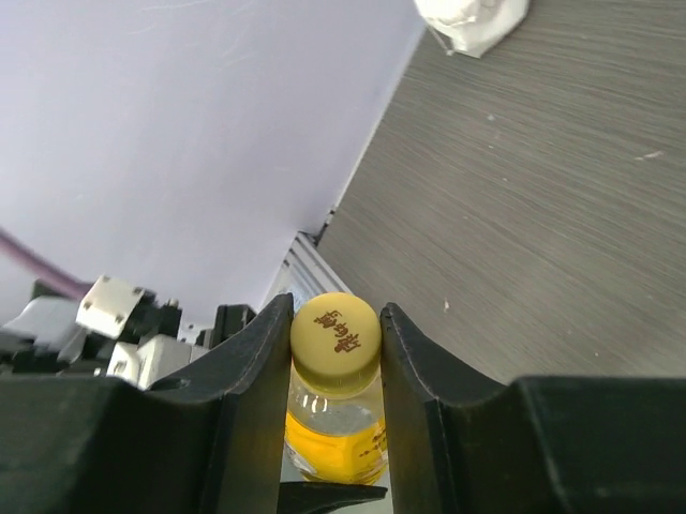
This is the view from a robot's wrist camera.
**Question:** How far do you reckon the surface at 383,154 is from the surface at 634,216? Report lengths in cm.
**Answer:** 40.5 centimetres.

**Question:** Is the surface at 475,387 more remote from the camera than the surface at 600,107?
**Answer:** No.

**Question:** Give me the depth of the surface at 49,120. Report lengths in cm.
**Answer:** 57.5 centimetres.

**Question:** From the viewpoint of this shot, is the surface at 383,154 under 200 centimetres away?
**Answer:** Yes.

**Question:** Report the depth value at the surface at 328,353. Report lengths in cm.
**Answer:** 12.6 centimetres.

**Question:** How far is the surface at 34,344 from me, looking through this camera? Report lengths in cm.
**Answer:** 25.9 centimetres.

